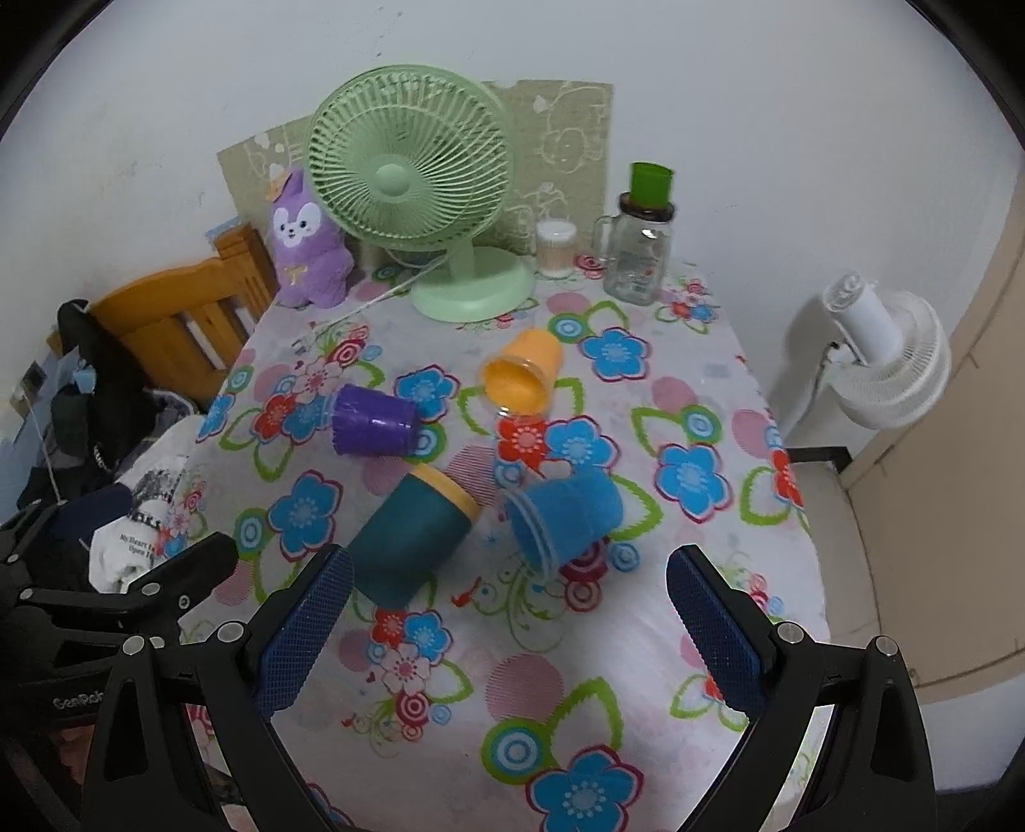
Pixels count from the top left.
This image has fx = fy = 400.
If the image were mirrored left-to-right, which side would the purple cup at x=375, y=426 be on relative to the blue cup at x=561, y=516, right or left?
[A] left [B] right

[B] right

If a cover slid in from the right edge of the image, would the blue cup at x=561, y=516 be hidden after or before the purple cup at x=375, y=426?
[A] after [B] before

[B] before

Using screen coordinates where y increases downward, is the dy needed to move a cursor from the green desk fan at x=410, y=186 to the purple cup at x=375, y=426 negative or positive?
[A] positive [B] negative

[A] positive

